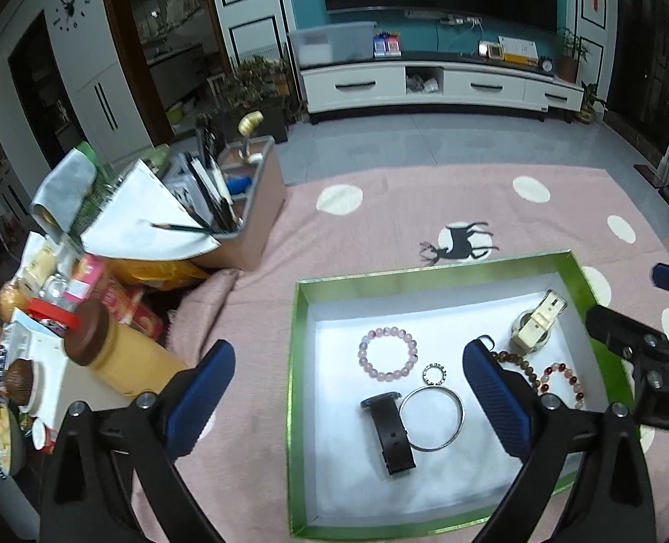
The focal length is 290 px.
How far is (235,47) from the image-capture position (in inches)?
54.22

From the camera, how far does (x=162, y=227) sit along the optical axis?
0.812 feet

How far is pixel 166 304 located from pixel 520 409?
0.399 meters

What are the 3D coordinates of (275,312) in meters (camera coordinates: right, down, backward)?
(-0.066, 0.046, -0.313)

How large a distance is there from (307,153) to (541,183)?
1.237 metres

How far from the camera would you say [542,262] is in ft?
0.733

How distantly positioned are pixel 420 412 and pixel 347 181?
0.347 m

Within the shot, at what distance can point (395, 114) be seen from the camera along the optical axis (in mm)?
1584

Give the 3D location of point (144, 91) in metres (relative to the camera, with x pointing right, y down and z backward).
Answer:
(-1.619, -1.471, -1.613)

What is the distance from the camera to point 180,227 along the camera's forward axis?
0.268m

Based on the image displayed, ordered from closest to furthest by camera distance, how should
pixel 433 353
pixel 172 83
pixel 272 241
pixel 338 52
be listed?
pixel 433 353, pixel 272 241, pixel 338 52, pixel 172 83

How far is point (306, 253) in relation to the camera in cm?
36.0

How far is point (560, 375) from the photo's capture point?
0.206 meters

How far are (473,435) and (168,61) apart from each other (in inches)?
135.94

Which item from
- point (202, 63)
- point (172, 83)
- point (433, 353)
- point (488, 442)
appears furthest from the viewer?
point (202, 63)

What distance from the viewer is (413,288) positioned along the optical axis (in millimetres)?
250

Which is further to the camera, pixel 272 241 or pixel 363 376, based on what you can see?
pixel 272 241

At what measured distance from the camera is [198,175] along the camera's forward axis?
0.308 metres

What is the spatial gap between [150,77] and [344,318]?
2710 mm

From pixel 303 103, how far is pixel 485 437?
6.142ft

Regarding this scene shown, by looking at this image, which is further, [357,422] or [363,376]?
[363,376]

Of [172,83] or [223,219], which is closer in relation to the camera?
[223,219]

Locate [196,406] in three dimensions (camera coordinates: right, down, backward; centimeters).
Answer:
(-4.6, 4.5, -7.9)
